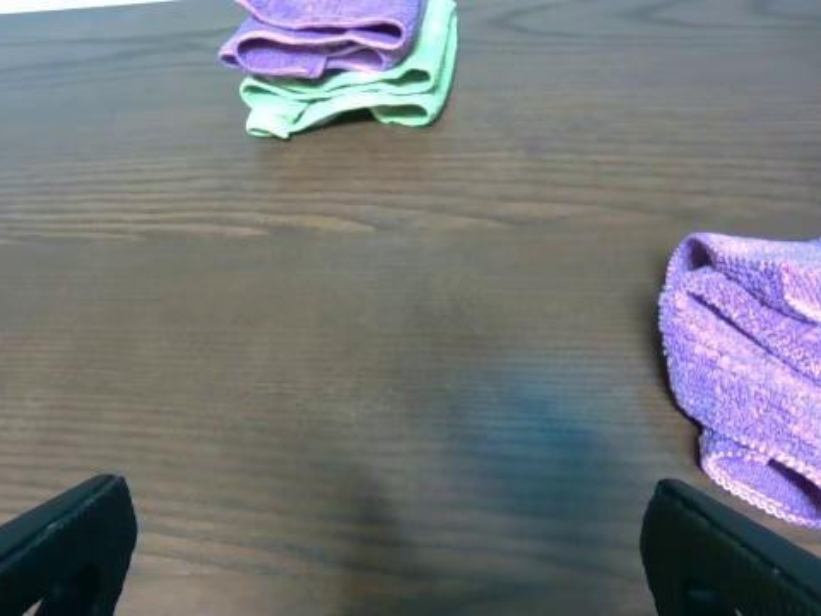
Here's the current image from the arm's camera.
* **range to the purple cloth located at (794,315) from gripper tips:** 21 centimetres
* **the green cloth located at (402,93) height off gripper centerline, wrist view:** 4 centimetres up
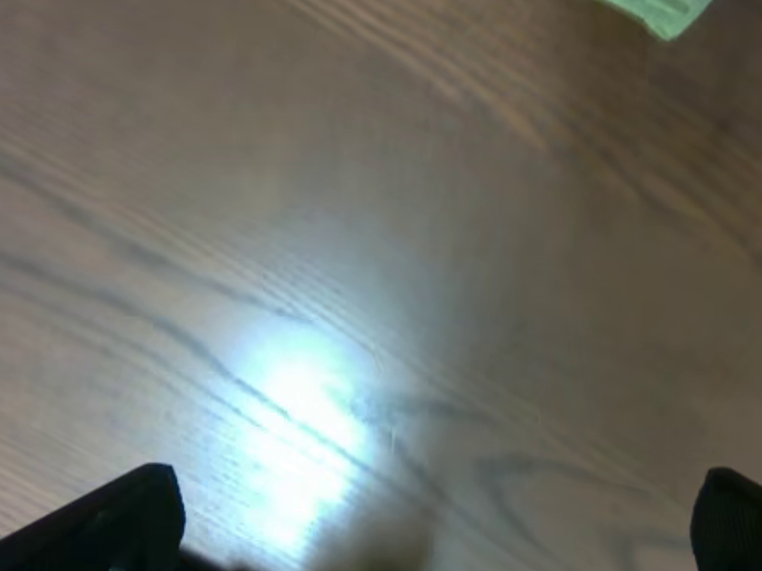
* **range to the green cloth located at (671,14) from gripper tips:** 36 centimetres
